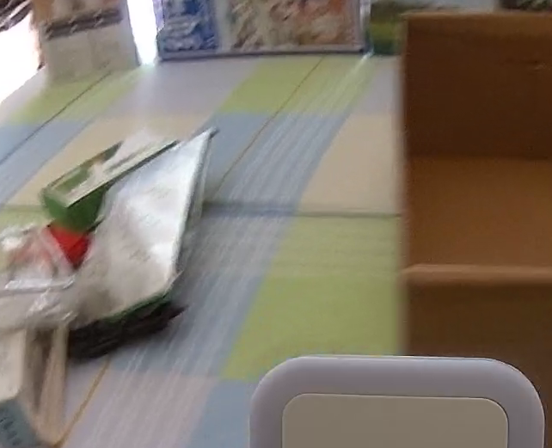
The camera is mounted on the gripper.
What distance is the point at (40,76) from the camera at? 87.8 centimeters.
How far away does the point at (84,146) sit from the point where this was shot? 65.2 centimeters.
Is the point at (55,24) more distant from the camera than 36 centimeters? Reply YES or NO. YES.
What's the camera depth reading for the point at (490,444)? 9.4 centimeters.
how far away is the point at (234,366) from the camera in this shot 36.1 centimeters.
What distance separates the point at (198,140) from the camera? 49.9 centimeters.
